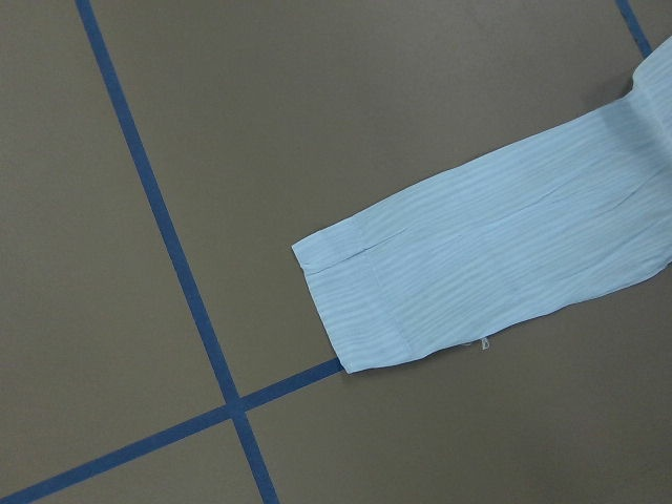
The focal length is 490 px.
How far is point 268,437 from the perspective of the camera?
1.090 ft

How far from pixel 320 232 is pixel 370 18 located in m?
0.172

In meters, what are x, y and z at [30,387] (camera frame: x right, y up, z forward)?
(-0.205, -0.089, 0.326)

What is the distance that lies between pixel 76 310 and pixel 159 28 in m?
0.214

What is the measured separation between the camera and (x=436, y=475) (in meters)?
0.336

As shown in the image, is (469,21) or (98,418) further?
(469,21)

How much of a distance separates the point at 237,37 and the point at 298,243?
16.3 centimetres

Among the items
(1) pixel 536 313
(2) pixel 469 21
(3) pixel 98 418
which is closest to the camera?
(3) pixel 98 418

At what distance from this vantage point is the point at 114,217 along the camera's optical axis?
344 mm

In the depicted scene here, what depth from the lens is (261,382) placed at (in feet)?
1.103

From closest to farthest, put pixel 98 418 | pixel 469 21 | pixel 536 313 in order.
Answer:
pixel 98 418
pixel 536 313
pixel 469 21

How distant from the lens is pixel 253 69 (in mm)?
364

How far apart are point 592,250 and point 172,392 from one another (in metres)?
0.317

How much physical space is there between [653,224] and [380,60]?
0.241 meters

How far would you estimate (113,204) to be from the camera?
1.132 ft

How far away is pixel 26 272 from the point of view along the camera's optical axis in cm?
33.5

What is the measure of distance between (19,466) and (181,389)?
115 millimetres

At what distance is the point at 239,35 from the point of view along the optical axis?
367mm

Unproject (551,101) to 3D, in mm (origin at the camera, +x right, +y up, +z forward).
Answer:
(166, 119, 376)

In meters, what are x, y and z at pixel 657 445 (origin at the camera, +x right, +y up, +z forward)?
(0.230, -0.137, 0.347)

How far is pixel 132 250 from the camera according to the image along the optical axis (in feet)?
1.121

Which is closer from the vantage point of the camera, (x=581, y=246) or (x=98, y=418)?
(x=98, y=418)
